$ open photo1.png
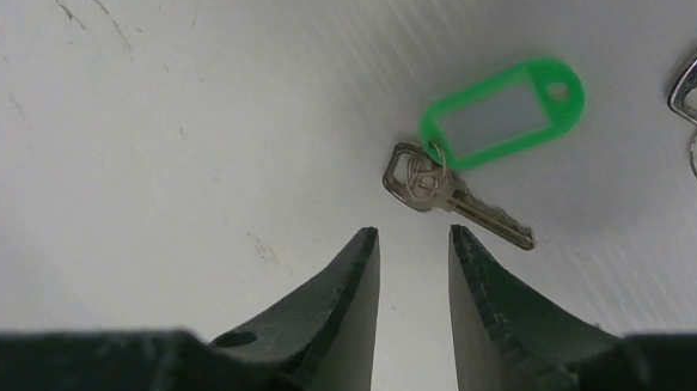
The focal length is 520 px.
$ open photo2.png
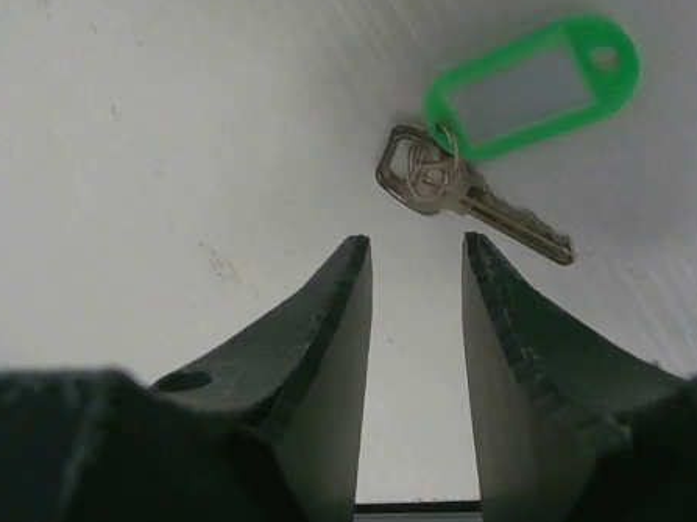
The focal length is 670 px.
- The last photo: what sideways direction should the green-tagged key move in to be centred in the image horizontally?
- left
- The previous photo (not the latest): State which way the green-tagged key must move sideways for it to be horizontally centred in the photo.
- left
